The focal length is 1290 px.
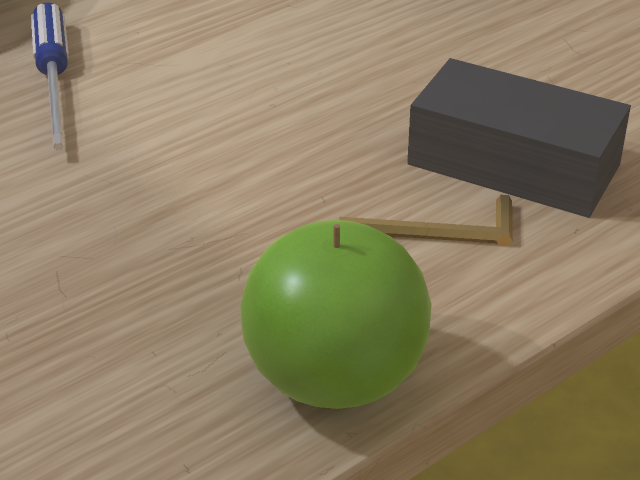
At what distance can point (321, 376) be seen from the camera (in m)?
0.50

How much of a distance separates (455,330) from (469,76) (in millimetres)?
160

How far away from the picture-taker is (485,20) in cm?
79.6

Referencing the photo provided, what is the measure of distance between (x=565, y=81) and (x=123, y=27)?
0.27 metres

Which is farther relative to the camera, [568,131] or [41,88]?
[41,88]

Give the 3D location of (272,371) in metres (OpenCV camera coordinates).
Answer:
(-0.019, 0.052, 0.515)

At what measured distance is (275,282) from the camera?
0.51 m

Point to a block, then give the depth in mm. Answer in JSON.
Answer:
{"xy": [518, 136], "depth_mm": 635}

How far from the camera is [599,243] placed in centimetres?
62.9

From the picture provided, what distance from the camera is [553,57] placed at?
0.76m

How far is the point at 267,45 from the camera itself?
773mm

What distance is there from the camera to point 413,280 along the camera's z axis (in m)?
0.52

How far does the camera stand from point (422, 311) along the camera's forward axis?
51.7 cm

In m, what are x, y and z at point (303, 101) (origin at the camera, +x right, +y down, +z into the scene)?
(-0.009, -0.078, 0.726)

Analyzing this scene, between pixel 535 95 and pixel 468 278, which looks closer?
pixel 468 278

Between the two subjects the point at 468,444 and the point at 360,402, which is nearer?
the point at 360,402

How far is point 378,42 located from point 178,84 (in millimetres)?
125

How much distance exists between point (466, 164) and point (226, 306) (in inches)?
6.01
